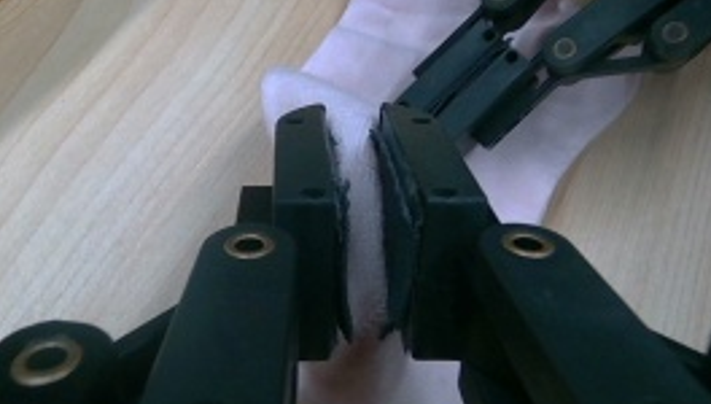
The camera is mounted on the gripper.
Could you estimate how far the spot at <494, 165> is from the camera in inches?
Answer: 6.9
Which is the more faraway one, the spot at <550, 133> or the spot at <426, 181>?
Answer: spot at <550, 133>
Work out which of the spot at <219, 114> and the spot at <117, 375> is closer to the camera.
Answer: spot at <117, 375>
